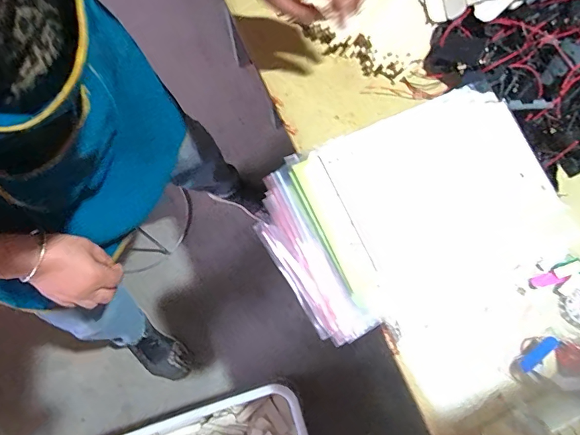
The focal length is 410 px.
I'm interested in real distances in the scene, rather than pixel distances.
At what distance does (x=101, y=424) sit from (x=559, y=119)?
125.7 cm

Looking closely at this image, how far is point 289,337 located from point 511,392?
82.1 cm

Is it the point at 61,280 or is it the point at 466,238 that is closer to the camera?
the point at 466,238

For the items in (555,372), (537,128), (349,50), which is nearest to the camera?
(555,372)

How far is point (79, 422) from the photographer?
113.2 cm

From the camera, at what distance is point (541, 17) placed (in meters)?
0.541

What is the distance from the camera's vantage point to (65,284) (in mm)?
524

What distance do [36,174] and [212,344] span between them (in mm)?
847

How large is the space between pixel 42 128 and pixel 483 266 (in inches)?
19.32

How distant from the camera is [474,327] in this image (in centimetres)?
45.8

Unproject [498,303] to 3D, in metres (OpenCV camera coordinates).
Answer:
(0.233, 0.096, 0.463)

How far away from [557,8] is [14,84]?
61.7 centimetres

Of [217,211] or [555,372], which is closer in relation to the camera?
[555,372]

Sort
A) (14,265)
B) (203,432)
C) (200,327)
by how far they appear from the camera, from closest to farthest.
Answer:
(14,265), (203,432), (200,327)

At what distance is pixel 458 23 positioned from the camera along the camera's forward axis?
0.547 m

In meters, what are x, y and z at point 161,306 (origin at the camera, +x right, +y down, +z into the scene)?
(-0.377, 0.261, 1.196)

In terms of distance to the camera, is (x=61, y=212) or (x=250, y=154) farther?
(x=250, y=154)

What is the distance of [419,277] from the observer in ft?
1.511

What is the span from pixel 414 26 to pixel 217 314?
93.9 centimetres

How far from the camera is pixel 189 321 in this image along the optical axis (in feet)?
3.932

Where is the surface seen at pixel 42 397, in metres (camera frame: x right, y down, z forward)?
(-0.702, 0.509, 1.151)

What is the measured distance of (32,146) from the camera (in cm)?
42.1

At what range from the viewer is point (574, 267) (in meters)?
0.464
